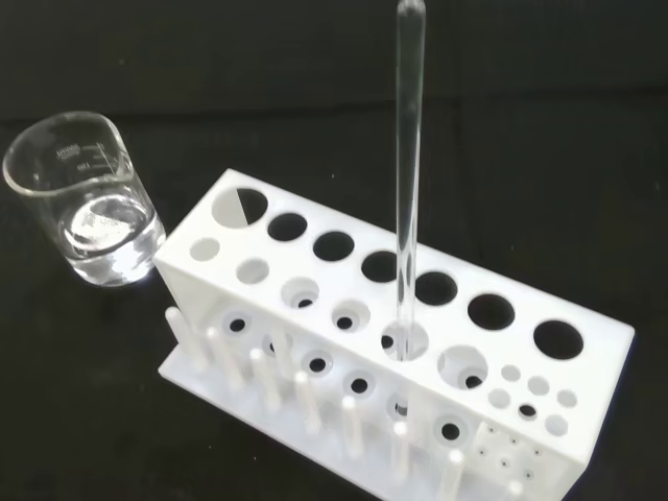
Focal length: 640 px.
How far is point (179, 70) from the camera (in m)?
0.56
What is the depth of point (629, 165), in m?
0.46
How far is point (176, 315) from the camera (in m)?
0.33
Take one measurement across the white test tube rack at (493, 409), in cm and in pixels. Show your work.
Real size ≈ 22.6 cm
Edge pixels: (163, 278), (593, 446)
Size in pixels = √((593 − 163)² + (446 − 278)²) = 462 px
